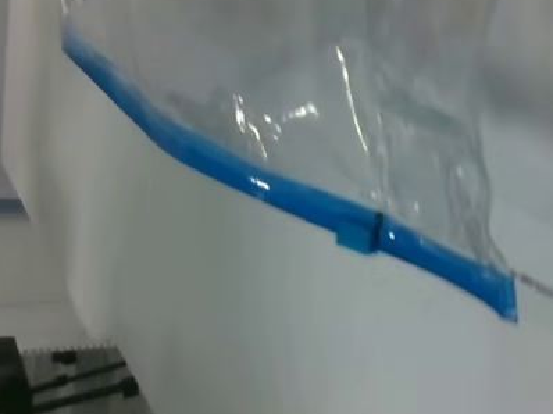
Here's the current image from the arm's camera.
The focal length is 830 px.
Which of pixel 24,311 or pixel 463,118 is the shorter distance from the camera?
pixel 463,118
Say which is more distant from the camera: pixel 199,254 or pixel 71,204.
pixel 71,204
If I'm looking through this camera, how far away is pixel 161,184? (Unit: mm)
475
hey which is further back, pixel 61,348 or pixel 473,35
pixel 61,348
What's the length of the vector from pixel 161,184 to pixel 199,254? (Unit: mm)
70
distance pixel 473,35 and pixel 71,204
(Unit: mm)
483
